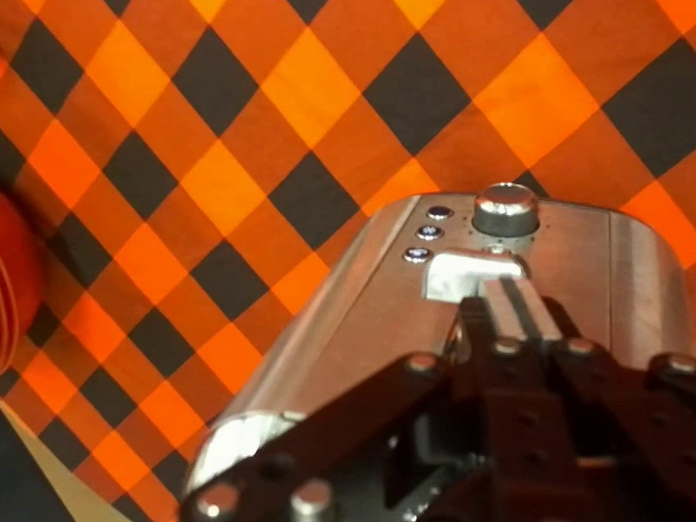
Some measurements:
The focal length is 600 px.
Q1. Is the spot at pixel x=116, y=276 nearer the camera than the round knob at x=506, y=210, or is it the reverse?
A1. The round knob at x=506, y=210.

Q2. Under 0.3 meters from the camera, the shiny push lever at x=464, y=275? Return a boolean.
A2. True

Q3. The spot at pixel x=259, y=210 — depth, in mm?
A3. Approx. 339 millimeters.

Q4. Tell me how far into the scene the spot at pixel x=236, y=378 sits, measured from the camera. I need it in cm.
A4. Approx. 39.8 centimeters.

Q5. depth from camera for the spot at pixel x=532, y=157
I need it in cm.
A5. Approx. 26.5 centimeters.

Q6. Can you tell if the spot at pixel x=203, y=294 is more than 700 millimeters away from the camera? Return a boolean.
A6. False

